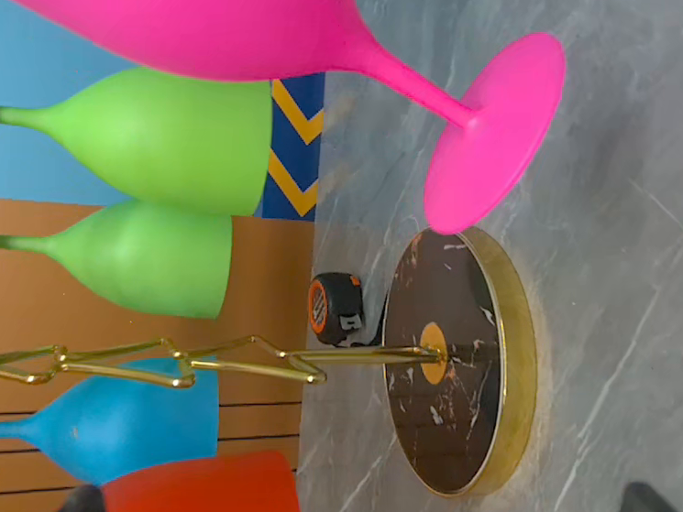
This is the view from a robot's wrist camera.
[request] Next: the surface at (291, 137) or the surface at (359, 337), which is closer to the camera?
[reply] surface at (359, 337)
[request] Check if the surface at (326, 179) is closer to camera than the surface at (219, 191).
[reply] No
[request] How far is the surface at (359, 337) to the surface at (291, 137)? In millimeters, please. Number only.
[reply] 279
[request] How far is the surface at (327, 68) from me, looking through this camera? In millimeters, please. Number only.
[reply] 194
